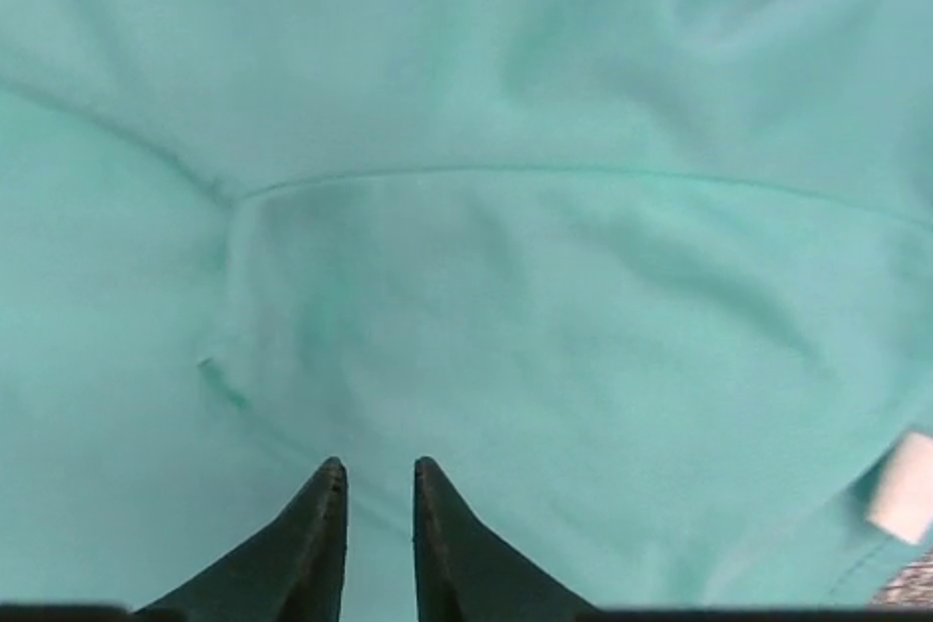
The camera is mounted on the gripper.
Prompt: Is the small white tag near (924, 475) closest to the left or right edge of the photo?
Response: right

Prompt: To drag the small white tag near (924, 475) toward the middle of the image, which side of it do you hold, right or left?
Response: left

